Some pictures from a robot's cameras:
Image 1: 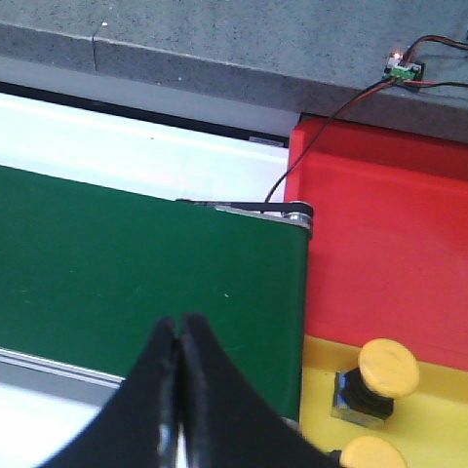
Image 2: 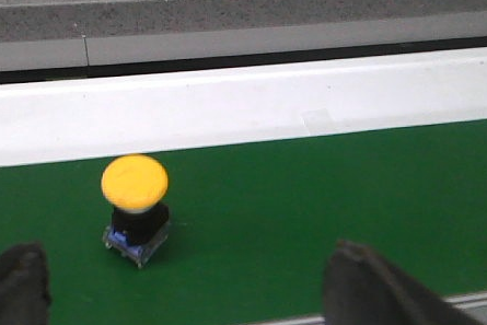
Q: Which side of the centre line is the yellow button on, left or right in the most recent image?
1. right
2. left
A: 2
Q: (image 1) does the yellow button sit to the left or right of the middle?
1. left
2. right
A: 2
